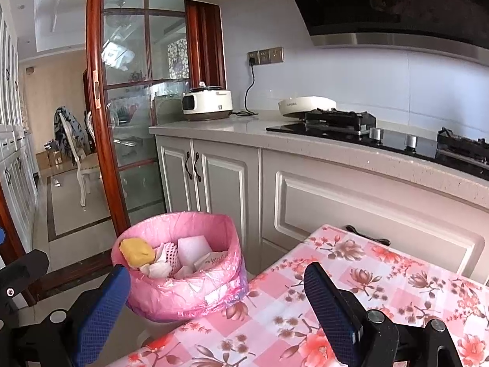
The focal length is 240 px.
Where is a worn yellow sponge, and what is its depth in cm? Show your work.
Position in the image: (136, 251)
Opposite edges: (129, 238), (145, 264)
Apparent span = sqrt((145 - 129)**2 + (264 - 238)**2) = 31 px
Real span ~ 5.9 cm
Distance from the camera = focal length * real span / apparent span = 240 * 5.9 / 31 = 45.7 cm
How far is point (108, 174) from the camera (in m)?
1.298
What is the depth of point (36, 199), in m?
2.777
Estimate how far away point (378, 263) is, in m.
0.412
